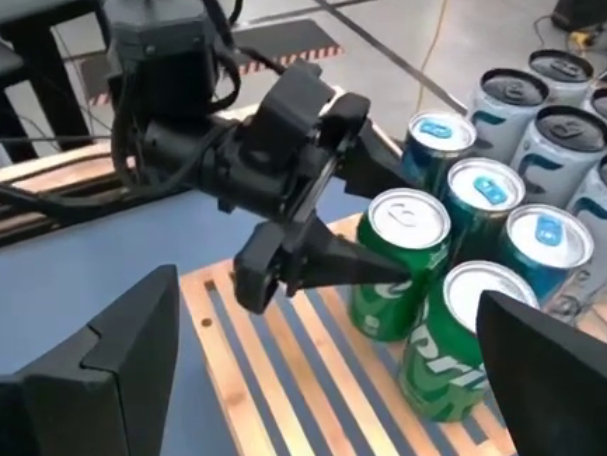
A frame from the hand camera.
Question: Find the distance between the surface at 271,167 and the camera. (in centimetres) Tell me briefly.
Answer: Roughly 30.0 centimetres from the viewpoint.

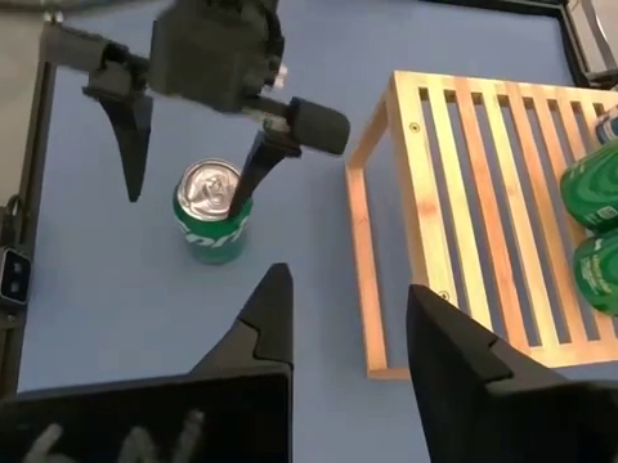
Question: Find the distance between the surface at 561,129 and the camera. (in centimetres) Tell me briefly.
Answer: Roughly 37.7 centimetres from the viewpoint.

